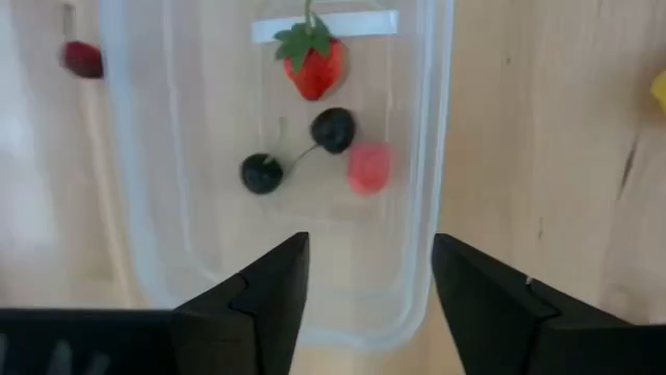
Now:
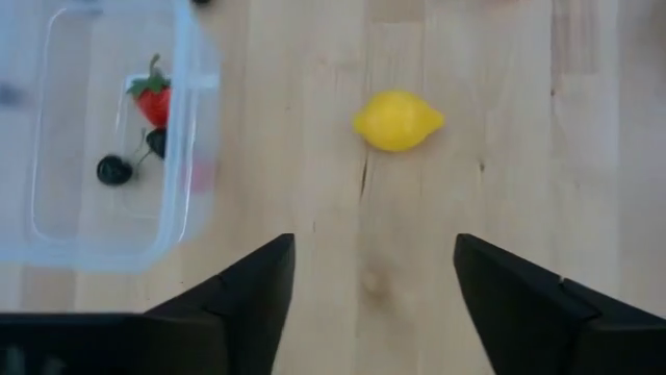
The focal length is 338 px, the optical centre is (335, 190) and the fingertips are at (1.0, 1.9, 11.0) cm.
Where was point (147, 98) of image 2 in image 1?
[308, 63]
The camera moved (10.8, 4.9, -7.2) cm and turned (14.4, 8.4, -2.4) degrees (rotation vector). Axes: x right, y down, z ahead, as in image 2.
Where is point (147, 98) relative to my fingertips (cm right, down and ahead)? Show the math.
Match in image 1: (308, 63)
Lens distortion: small
Corrected for the turn = (308, 63) rotated by (-14.4, -8.4, 2.4) degrees = (264, 150)
Shift in x = 264 − 147 = 117 px
Pixels from centre = 264 − 335 = -71 px
Depth = (focal length × move right − pixels from centre × move ahead) / shift = (338 × 10.8 − (-71) × (-7.2)) / 117 = (3650.4 − 511.2) / 117 = 3139.2 / 117 = 26.8 cm
Right of the camera ≈ -15.1 cm
Down from the camera ≈ -7.4 cm
From the fingertips = (right, down, depth) − fingertips = (-15.1, -7.4, 26.8) − (1.0, 1.9, 11.0) = (-16.1, -9.3, 15.8) cm
Would the fingertips close on that exact spot? no
